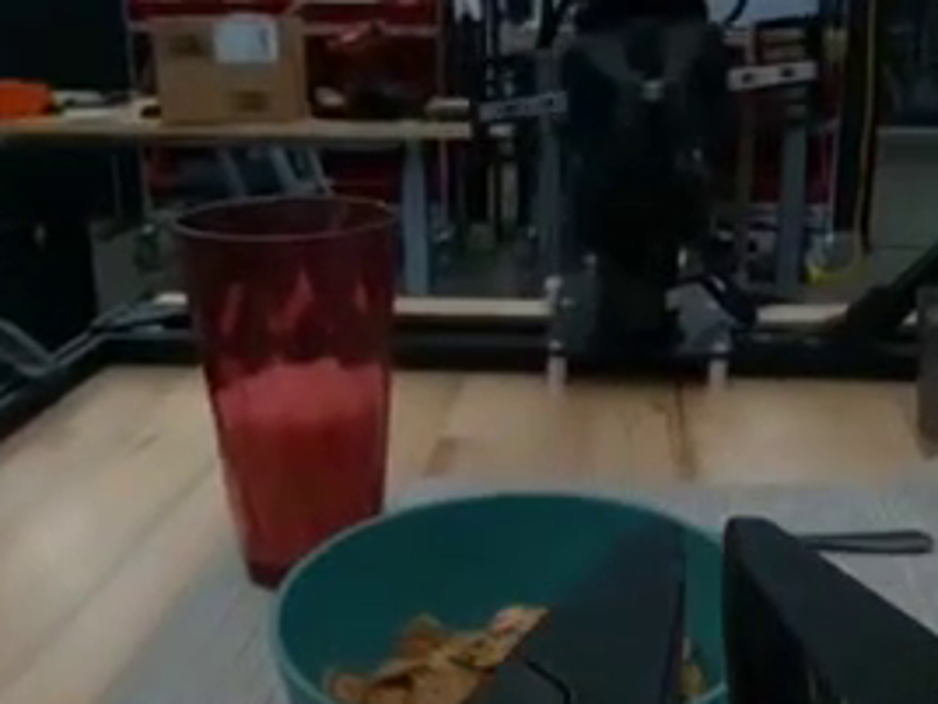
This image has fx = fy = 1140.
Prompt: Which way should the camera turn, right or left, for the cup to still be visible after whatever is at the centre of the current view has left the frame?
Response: Left

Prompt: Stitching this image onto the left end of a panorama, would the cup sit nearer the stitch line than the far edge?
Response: No

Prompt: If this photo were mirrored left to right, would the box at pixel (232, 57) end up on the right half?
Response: Yes

